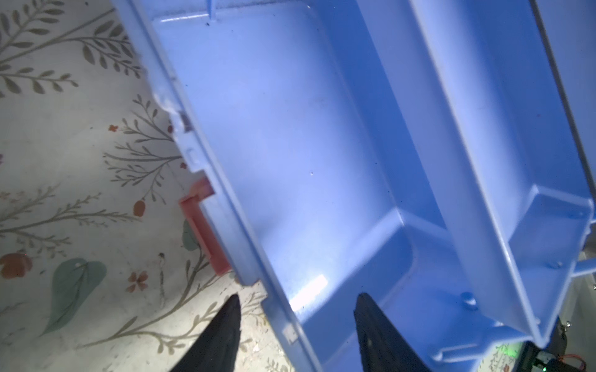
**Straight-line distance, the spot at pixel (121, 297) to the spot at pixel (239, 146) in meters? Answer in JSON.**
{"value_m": 0.10}

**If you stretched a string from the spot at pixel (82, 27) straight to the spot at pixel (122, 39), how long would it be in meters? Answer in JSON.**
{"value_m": 0.02}

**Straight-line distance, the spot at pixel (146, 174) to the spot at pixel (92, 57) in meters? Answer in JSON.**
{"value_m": 0.07}

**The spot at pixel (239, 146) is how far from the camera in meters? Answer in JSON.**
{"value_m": 0.14}

